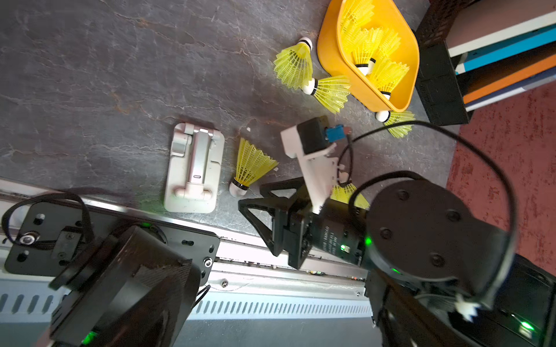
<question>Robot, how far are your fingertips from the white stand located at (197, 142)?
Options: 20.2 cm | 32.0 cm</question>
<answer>20.2 cm</answer>
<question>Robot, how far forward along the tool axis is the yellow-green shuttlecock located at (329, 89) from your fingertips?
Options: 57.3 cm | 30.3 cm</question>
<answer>30.3 cm</answer>
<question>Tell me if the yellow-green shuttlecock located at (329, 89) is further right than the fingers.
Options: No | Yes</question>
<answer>Yes</answer>
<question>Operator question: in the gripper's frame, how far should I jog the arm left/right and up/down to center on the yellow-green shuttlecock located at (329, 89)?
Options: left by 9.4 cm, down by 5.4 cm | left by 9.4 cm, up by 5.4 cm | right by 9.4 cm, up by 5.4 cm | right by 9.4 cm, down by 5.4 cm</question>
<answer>right by 9.4 cm, up by 5.4 cm</answer>
